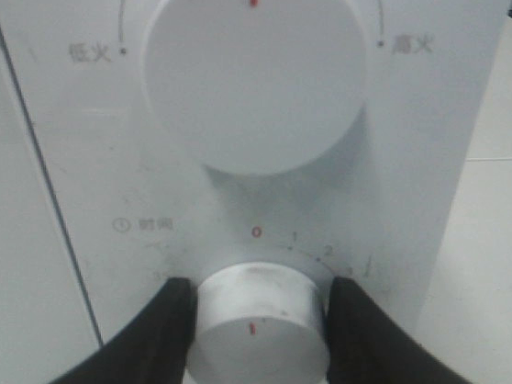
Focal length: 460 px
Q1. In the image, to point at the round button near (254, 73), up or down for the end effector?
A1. In the picture, up.

